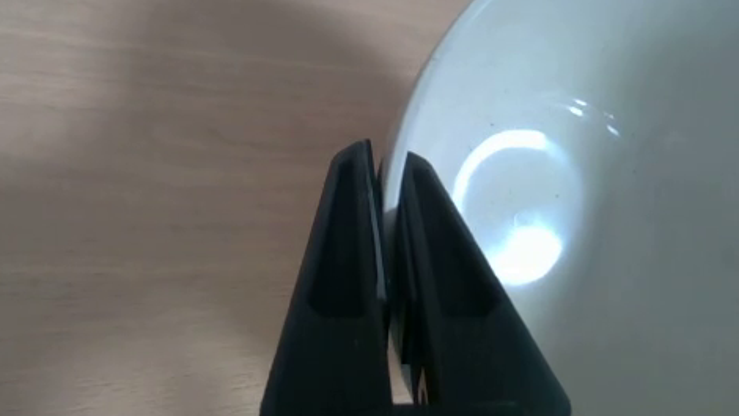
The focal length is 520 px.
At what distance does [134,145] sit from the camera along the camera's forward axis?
0.158 m

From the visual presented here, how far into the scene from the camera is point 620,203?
0.589ft

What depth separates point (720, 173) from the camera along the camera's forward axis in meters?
0.167

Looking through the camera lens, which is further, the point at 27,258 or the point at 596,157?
the point at 596,157

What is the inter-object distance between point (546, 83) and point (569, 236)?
0.179 ft

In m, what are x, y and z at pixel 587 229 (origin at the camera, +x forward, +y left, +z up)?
(0.182, -0.075, -0.007)

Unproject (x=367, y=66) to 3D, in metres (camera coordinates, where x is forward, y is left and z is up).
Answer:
(0.217, 0.001, 0.061)

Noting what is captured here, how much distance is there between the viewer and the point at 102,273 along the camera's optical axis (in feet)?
0.472

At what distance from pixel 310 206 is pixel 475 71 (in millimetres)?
71

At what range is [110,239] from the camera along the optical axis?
14.6 centimetres

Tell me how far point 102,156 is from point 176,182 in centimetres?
2.3

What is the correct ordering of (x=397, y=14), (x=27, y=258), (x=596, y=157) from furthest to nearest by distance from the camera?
1. (x=397, y=14)
2. (x=596, y=157)
3. (x=27, y=258)

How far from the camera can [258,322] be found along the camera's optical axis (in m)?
0.161

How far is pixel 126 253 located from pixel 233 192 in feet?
0.125

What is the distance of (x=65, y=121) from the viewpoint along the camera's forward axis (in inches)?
5.94

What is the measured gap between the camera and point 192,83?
0.580 ft
